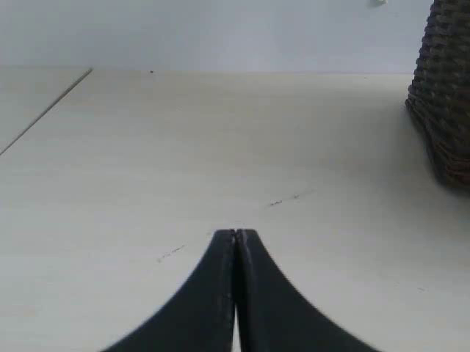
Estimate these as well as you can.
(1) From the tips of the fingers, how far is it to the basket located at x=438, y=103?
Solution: 42 cm
